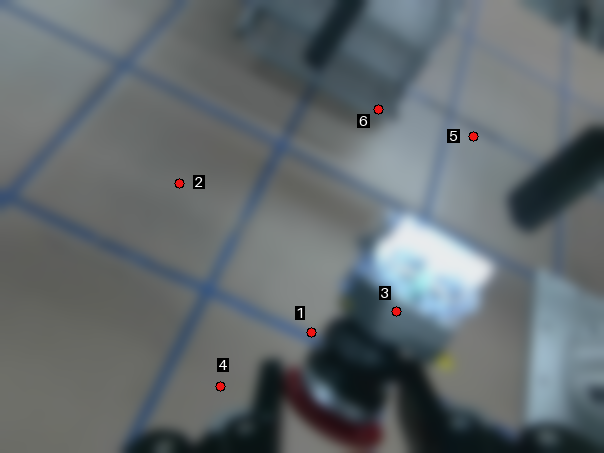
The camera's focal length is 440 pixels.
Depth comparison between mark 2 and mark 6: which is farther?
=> mark 6
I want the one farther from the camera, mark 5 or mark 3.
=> mark 5
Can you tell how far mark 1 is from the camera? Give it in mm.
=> 522 millimetres
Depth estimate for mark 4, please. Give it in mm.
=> 464 millimetres
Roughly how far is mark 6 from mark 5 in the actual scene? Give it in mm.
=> 194 millimetres
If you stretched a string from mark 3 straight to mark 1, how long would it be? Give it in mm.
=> 403 millimetres
